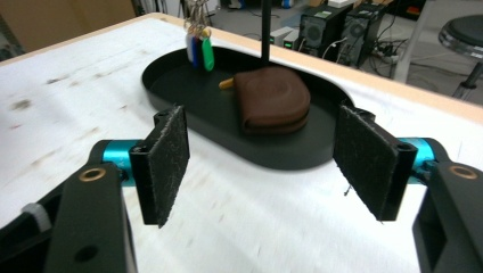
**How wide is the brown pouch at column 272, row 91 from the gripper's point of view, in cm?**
8.3 cm

